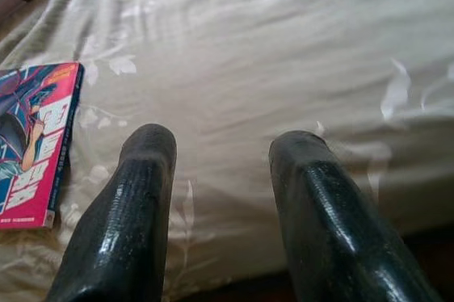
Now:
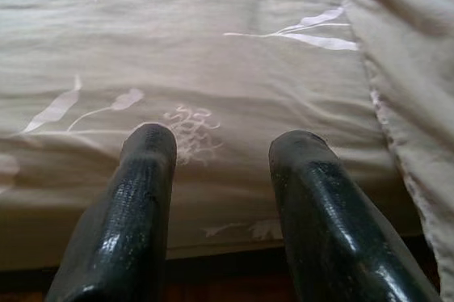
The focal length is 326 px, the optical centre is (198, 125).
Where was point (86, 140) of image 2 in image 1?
[444, 112]
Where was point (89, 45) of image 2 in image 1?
[379, 32]
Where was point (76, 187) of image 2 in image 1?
[446, 156]
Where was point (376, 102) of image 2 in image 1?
out of view
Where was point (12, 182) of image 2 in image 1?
[386, 167]
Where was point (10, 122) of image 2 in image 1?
[361, 114]
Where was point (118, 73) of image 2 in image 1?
[429, 48]
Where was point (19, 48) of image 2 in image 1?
[316, 52]
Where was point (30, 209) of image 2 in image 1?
[407, 186]
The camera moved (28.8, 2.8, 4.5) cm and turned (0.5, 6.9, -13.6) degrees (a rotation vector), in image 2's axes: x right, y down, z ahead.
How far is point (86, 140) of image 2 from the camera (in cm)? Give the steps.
Same point in image 1: (444, 112)
Lens distortion: small
With the camera's turn undone = (444, 112) rotated by (-0.5, -6.9, 13.6) degrees = (384, 165)
Disparity in x = 384 - 86 = 298 px
Pixels from centre = 384 - 198 = 186 px
Depth = (focal length * move right - pixels from centre * move ahead) / disparity = (326 * 28.8 - 186 * 4.5) / 298 = (9388.8 - 837) / 298 = 8551.8 / 298 = 28.7 cm
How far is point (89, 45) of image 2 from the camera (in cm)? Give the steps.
Same point in image 1: (379, 32)
Lens distortion: small
With the camera's turn undone = (379, 32) rotated by (-0.5, -6.9, 13.6) degrees = (346, 78)
Disparity in x = 346 - 89 = 257 px
Pixels from centre = 346 - 198 = 148 px
Depth = (focal length * move right - pixels from centre * move ahead) / disparity = (326 * 28.8 - 148 * 4.5) / 257 = (9388.8 - 666) / 257 = 8722.8 / 257 = 33.9 cm
